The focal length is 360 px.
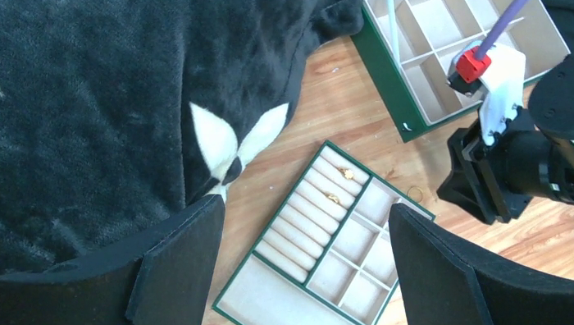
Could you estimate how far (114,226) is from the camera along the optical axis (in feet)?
0.710

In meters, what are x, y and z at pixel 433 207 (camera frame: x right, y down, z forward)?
(0.180, 0.055, 0.423)

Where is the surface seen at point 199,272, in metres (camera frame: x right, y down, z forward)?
(-0.029, 0.037, 0.120)

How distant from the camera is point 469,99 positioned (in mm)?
441

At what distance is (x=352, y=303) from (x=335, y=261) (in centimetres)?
4.9

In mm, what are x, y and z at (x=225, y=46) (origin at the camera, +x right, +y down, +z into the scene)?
(-44, -85, 262)

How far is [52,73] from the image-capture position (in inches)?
8.11

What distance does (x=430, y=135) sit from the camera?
442 millimetres

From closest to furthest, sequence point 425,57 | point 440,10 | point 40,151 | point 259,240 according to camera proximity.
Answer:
point 40,151 < point 259,240 < point 425,57 < point 440,10

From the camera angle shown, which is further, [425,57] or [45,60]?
[425,57]

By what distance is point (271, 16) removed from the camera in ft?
0.957

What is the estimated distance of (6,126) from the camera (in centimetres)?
20.0

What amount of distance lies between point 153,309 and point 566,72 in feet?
0.817

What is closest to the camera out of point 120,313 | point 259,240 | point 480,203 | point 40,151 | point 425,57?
point 120,313

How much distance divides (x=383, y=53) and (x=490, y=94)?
16.1 centimetres

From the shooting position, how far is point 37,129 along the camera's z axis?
0.204 meters

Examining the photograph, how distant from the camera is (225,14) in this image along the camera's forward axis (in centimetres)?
25.2

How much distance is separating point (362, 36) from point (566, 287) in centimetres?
41.1

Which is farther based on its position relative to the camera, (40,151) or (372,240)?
(372,240)

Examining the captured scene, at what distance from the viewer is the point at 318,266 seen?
1.227 feet

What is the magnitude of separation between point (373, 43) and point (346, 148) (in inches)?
5.04

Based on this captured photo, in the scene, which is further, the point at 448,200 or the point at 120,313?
the point at 448,200

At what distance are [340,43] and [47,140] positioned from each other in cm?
35.2
